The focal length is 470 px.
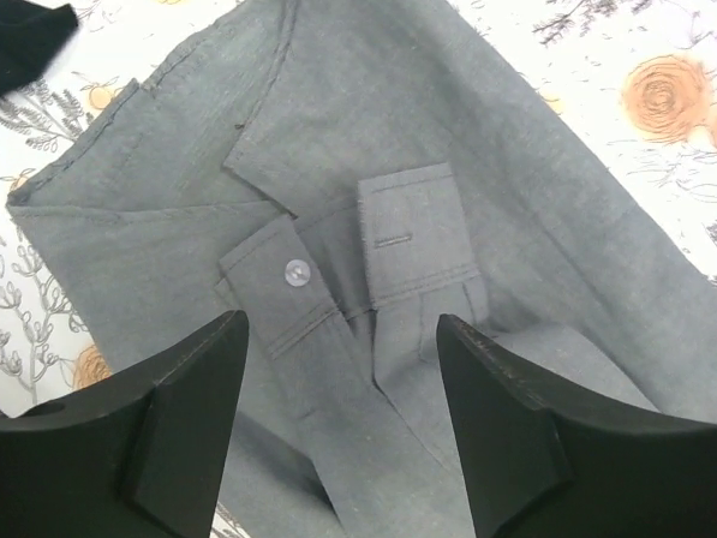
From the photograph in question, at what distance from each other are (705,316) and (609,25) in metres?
0.138

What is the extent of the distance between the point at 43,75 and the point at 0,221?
7.8cm

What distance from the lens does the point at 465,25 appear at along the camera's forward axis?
0.705 ft

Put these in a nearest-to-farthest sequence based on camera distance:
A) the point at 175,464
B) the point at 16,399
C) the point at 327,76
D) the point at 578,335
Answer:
the point at 175,464, the point at 578,335, the point at 327,76, the point at 16,399

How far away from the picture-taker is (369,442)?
0.676 feet

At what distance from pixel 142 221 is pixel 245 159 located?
0.190 feet

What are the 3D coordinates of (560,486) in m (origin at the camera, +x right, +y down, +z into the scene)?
(0.029, 0.031, 0.068)

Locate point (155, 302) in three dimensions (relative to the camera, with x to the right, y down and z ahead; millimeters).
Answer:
(-99, 16, 225)

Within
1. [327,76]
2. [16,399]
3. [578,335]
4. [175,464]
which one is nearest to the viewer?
[175,464]

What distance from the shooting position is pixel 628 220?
208 mm

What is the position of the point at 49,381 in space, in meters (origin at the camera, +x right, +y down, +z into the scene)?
(-0.163, 0.059, 0.242)

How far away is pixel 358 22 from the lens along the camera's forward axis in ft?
0.713

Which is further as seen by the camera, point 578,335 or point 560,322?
point 560,322

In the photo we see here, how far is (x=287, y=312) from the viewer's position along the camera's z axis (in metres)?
0.217

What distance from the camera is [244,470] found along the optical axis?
0.699 feet

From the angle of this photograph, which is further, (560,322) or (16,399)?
(16,399)

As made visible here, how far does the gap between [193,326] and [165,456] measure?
150mm

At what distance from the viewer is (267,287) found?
0.219m

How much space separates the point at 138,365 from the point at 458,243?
153 mm

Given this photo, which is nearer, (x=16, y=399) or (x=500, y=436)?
(x=500, y=436)

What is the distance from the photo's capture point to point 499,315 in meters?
0.225

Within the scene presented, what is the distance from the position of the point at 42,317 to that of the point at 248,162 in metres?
0.136

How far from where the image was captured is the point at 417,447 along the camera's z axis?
0.661ft
